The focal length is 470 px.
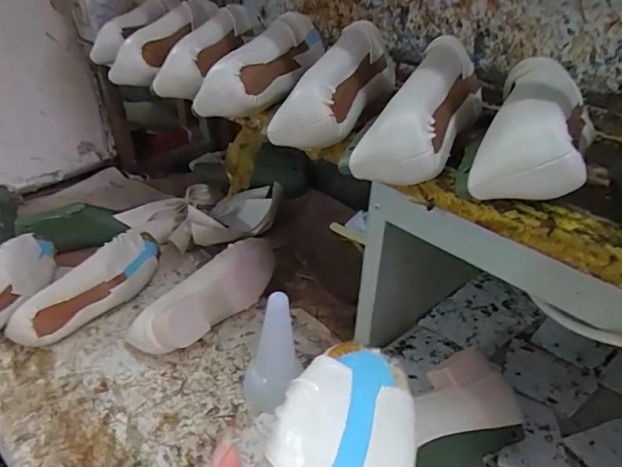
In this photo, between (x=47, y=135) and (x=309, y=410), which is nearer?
(x=309, y=410)

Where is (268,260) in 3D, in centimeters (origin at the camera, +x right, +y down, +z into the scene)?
(-6.2, 3.9, 68.0)

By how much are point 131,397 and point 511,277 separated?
0.416m

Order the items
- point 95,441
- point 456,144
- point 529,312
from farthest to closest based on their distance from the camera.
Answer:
point 529,312, point 95,441, point 456,144

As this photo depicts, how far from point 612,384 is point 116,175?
2.950ft

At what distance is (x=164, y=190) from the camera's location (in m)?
0.983

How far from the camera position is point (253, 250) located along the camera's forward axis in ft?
2.156

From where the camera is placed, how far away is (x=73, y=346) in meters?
0.579

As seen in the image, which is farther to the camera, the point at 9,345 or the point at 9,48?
the point at 9,48

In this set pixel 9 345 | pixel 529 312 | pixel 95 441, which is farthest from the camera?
pixel 529 312

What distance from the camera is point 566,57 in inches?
21.25

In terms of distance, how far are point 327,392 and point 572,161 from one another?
7.56 inches

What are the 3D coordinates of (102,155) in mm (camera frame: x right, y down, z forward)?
(-423, -158, 949)

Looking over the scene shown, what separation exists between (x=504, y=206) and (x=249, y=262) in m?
0.396

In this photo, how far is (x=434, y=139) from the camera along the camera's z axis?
1.032ft

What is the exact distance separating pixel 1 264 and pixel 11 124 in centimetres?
36.4

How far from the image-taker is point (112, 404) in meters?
0.510

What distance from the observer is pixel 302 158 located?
872 millimetres

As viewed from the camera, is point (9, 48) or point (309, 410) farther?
point (9, 48)

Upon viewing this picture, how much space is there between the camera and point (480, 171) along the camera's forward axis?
0.294 m

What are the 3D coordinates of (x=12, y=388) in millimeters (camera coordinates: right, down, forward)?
(-332, 173, 522)

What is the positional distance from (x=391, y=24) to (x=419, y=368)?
488 mm

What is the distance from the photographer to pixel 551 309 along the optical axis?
363 millimetres
